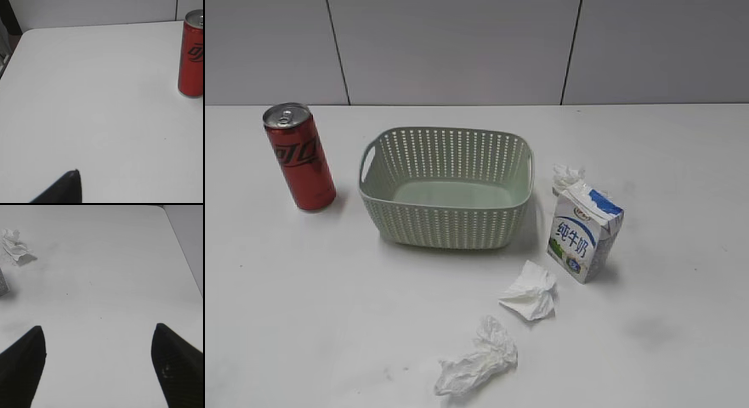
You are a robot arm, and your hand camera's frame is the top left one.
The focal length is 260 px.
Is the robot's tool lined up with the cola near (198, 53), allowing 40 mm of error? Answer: no
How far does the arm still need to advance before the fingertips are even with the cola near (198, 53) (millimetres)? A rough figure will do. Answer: 324 mm
